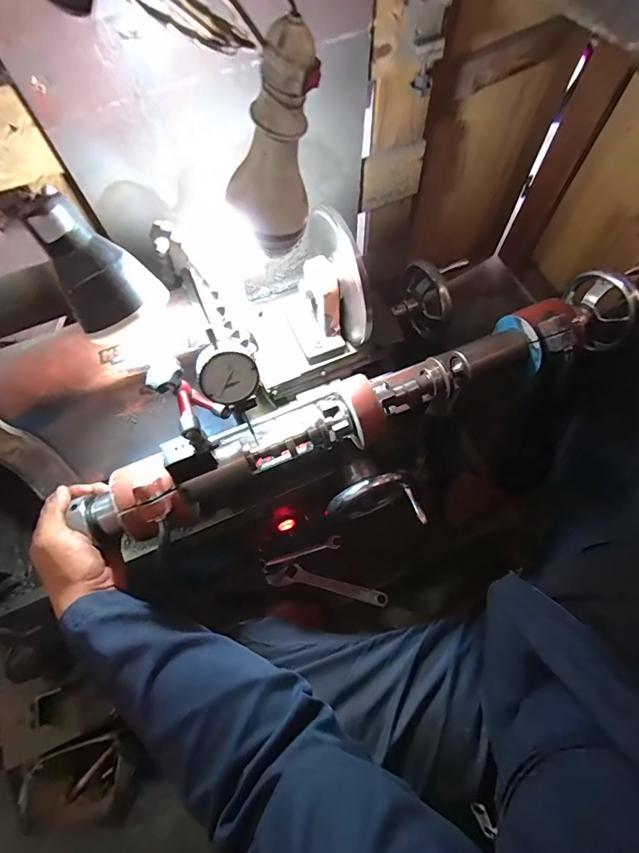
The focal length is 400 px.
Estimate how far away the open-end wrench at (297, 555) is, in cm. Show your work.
Edge pixels: (263, 566), (340, 540)
Physical span across the line of sight ~ 19.3 cm
Span in pixels = sqrt((340 - 263)**2 + (566 - 540)**2) = 81 px
Distance = focal length * physical span / span in pixels = 400 * 19.3 / 81 = 95.3 cm
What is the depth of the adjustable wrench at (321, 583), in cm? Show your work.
Edge pixels: (265, 571), (387, 596)
Physical span across the line of sight ~ 28.8 cm
Span in pixels = sqrt((387 - 265)**2 + (596 - 571)**2) = 125 px
Distance = focal length * physical span / span in pixels = 400 * 28.8 / 125 = 92.2 cm
